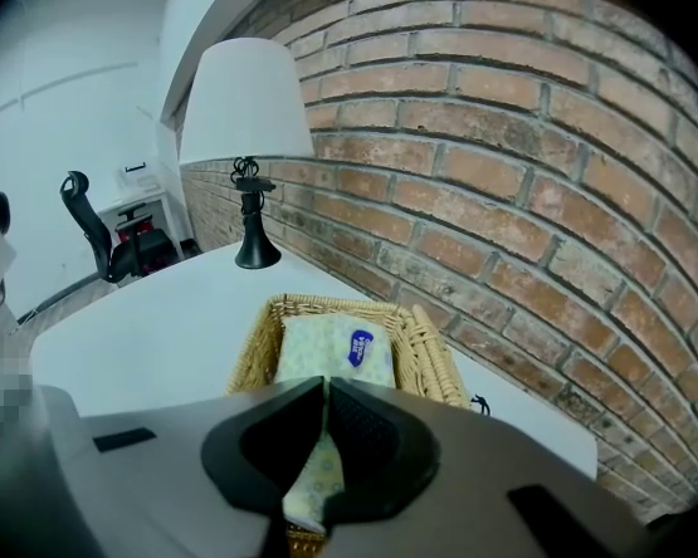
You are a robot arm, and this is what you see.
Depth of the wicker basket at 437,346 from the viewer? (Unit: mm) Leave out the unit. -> 128
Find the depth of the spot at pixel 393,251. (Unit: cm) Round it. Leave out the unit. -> 34
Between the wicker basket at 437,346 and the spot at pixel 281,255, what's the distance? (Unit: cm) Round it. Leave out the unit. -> 35
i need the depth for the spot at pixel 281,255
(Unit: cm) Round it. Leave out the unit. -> 39
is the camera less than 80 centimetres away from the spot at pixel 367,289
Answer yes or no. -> yes
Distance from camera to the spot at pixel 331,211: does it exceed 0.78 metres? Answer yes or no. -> no
